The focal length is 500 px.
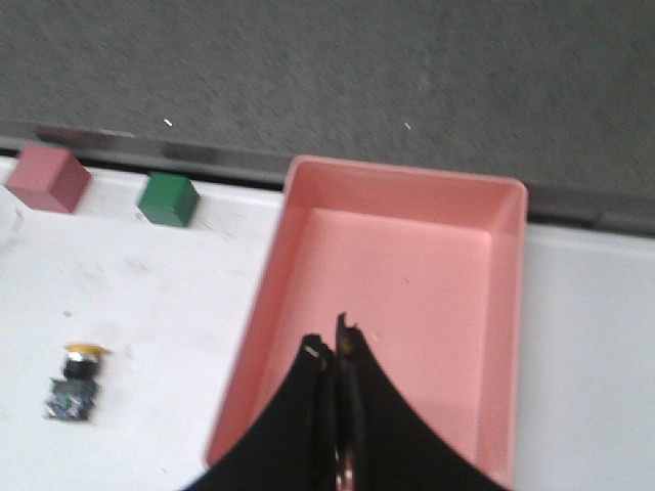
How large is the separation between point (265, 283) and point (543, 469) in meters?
0.315

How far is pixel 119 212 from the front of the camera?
640mm

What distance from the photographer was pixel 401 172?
1.688 feet

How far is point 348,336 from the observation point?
0.364ft

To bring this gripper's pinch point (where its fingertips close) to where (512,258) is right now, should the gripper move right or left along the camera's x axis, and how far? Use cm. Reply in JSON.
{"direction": "right", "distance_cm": 17.9}

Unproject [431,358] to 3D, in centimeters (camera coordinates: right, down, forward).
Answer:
(11.2, 13.0, 52.7)

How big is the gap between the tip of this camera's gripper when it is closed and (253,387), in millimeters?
403

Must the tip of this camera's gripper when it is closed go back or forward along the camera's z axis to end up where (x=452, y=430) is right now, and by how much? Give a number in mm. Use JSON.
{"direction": "forward", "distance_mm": 378}

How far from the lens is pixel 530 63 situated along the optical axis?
58.6cm

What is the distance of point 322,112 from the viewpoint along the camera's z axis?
0.571 m

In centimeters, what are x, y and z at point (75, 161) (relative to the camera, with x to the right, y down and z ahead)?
(-30.8, -9.0, 62.7)

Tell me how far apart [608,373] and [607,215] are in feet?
0.558

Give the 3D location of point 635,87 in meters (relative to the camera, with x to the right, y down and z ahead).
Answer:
(0.343, -0.162, 0.562)

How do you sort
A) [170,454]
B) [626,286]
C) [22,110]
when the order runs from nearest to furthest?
[170,454]
[626,286]
[22,110]

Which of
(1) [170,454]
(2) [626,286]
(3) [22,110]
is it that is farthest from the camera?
(3) [22,110]

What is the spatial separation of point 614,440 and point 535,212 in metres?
0.240

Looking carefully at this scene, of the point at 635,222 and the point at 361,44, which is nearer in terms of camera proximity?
the point at 635,222

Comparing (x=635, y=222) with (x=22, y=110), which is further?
(x=22, y=110)

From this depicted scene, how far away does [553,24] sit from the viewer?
2.014 feet

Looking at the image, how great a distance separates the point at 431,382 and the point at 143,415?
0.974 ft

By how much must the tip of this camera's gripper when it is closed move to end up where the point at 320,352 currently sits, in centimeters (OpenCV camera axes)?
(-0.4, -0.8, -1.5)

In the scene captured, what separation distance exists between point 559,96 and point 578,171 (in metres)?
0.099

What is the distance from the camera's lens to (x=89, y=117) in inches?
23.21

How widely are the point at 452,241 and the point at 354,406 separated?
1.714 feet

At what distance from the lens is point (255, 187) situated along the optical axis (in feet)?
2.120

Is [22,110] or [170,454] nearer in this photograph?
[170,454]

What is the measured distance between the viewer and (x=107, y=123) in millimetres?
584
